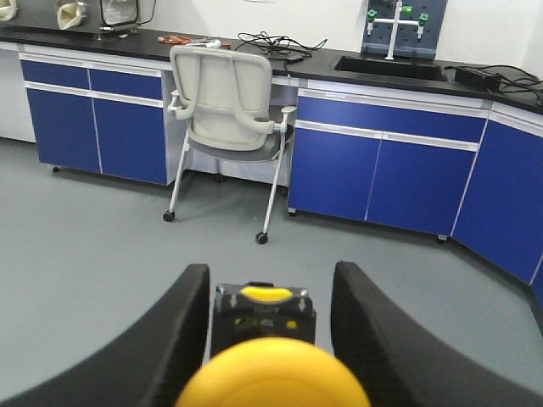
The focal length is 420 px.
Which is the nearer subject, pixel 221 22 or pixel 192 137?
pixel 192 137

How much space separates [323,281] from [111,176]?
4.728 feet

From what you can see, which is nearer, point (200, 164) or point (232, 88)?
point (232, 88)

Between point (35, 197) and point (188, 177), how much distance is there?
81.1 centimetres

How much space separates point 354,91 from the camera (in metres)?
1.799

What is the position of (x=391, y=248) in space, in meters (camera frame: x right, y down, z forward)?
(0.568, 0.277, 1.982)

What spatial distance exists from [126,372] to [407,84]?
182.8cm

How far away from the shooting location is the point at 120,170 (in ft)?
7.543

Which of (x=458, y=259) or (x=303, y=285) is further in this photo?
(x=458, y=259)

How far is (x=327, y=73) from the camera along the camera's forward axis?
183.9cm

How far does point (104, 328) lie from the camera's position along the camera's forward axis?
1.454 metres

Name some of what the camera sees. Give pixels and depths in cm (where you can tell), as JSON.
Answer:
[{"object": "sink", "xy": [386, 67], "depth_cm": 221.2}, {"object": "yellow-capped switch", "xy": [271, 376]}, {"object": "black tabletop", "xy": [316, 64], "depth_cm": 200.4}]

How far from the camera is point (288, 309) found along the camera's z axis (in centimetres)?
9.0

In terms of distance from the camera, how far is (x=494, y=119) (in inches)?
66.02

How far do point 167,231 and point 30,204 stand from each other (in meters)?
0.763

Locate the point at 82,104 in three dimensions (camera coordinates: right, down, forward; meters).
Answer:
(-0.959, -0.437, 2.161)

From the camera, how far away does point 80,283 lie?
65.00 inches

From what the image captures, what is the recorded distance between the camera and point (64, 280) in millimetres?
1663
